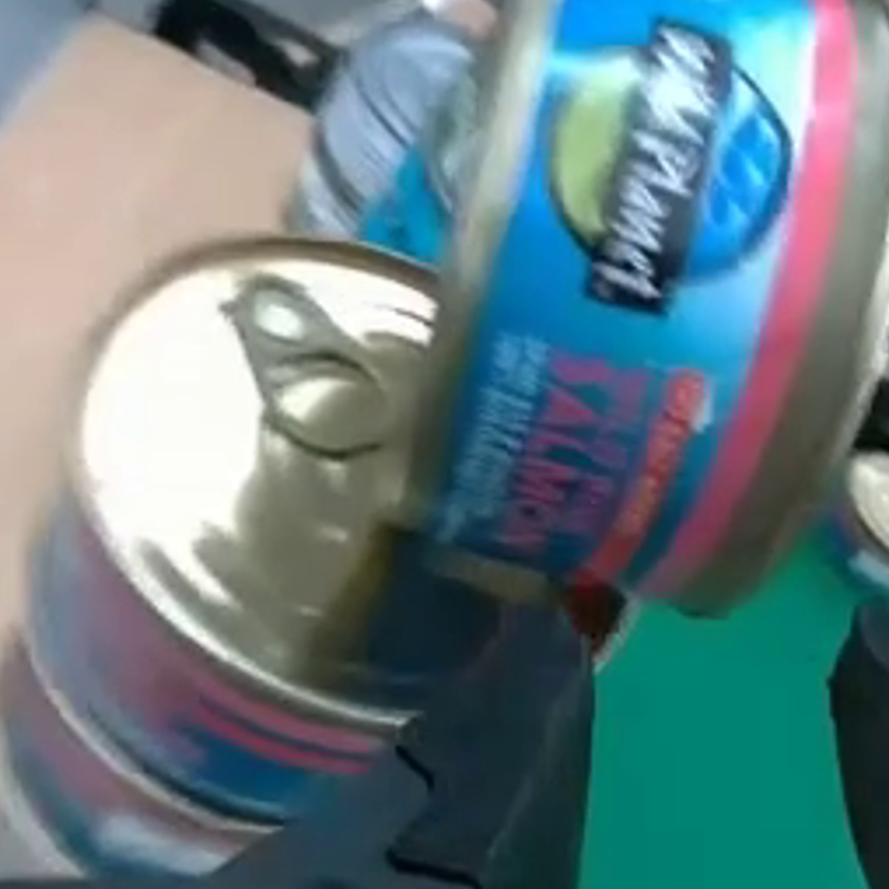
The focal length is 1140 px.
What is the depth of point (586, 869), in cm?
49.6
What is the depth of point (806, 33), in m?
0.122
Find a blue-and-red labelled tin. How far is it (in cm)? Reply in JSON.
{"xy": [127, 831], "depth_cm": 17.5}
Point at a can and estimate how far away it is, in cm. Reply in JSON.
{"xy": [687, 152], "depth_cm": 11.7}
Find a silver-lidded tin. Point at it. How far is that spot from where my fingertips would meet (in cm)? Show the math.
Where the fingertips would meet: pixel (707, 660), depth ≈ 11.0 cm
Silver-lidded tin: pixel (253, 624), depth ≈ 14.4 cm
Ahead = object depth − fingertip depth = 14.4 − 11.0 = 3.4 cm
Right of the fingertips ≈ -5.4 cm
Down from the fingertips ≈ 0.2 cm
Total distance = √(ahead² + right² + down²) = √(3.4² + (-5.4)² + 0.2²) = 6.4 cm
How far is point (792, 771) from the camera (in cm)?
58.6
